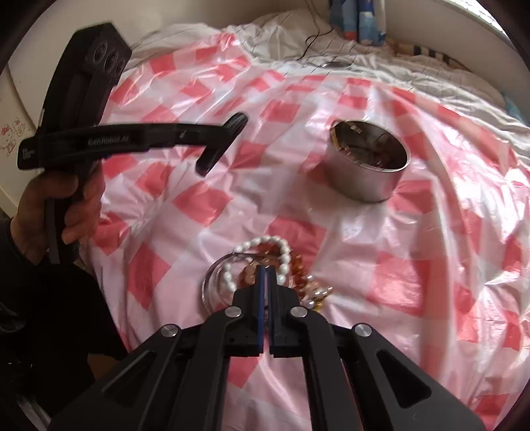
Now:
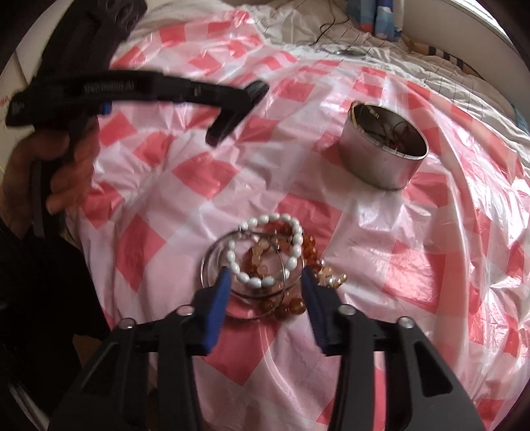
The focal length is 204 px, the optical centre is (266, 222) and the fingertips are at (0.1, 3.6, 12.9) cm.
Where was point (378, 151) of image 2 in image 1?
[358, 168]
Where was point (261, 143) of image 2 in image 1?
[251, 168]
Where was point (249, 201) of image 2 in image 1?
[242, 225]
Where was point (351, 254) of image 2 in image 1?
[337, 267]
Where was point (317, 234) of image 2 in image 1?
[305, 252]
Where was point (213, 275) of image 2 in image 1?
[213, 293]
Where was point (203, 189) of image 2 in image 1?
[201, 217]
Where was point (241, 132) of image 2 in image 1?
[234, 158]
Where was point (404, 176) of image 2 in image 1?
[387, 187]
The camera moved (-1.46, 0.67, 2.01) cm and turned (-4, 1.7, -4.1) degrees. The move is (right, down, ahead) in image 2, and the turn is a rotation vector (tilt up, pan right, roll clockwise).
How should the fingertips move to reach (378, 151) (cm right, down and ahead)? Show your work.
Match in image 1: (358, 168)
Lens distortion: too large to triangulate
Depth ≈ 15.6 cm
Right of the camera ≈ 10.2 cm
Down from the camera ≈ -6.4 cm
Offset = (right, down, depth) − fingertips = (10.2, -6.4, 15.6) − (0.1, 3.6, 12.9) = (10.1, -10.0, 2.7) cm
Between the fingers? no
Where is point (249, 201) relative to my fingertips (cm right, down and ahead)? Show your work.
Match in image 1: (242, 225)
Lens distortion: small
With the camera's turn undone = (242, 225) rotated by (4, -1.7, 4.1) degrees = (236, 209)
Disparity in x = 236 − 249 = -13 px
Pixels from centre = 236 − 266 = -30 px
Depth = (focal length × move right − pixels from centre × move ahead) ÷ disparity = (204 × (-1.46) − (-30) × 2.01) ÷ (-13) = (-297.84 − (-60.3)) ÷ (-13) = -237.54 ÷ (-13) = 18.3 cm
Right of the camera = (x − centre x) × depth ÷ focal length = (249 − 266) × 18.3 ÷ 204 = -1.5 cm
Down from the camera = (y − centre y) × depth ÷ focal length = (201 − 222) × 18.3 ÷ 204 = -1.9 cm
Offset = (right, down, depth) − fingertips = (-1.5, -1.9, 18.3) − (0.1, 3.6, 12.9) = (-1.6, -5.5, 5.4) cm
Between the fingers? no
